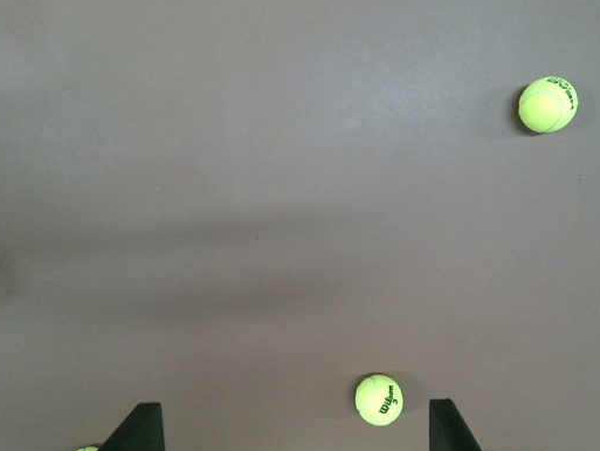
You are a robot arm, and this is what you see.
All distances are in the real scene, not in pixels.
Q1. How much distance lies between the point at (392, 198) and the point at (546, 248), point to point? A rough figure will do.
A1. Roughly 0.23 m in a straight line.

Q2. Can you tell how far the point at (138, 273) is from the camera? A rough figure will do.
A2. The camera is 0.67 m from the point at (138, 273).

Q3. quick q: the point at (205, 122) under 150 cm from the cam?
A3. Yes.

